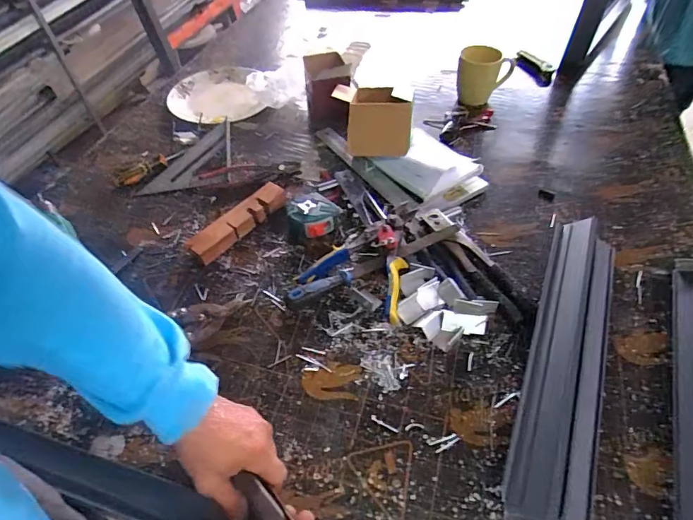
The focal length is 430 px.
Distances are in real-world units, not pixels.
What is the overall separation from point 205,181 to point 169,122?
11.50 inches

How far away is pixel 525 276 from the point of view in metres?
0.69

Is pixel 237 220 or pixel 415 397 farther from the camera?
pixel 237 220

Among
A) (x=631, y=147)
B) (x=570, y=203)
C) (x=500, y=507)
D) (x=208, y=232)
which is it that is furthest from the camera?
(x=631, y=147)

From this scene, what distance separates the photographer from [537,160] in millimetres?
882

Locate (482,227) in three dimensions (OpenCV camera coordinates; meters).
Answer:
(0.239, -0.058, 0.758)

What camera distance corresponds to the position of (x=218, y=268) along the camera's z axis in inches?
28.14

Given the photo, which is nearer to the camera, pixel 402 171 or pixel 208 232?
pixel 208 232

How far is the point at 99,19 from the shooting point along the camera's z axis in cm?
169.4

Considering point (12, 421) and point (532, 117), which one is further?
point (532, 117)

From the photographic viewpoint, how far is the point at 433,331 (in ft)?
2.02

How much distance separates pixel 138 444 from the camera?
529 millimetres

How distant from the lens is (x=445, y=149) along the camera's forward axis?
0.89 metres

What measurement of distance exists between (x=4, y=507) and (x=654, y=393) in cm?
68.7

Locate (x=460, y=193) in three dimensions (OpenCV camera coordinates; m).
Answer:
(0.208, -0.120, 0.785)

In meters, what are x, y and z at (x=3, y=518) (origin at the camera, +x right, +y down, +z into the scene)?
(-0.247, 0.186, 0.310)

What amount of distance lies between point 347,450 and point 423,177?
49.5 centimetres

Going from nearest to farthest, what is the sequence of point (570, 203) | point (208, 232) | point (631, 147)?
point (208, 232)
point (570, 203)
point (631, 147)

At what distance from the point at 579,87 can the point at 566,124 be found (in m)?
0.20

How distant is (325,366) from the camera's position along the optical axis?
0.59m

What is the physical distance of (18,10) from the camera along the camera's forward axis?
1.41 m

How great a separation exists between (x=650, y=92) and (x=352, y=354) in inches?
38.31

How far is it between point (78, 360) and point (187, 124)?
2.323ft
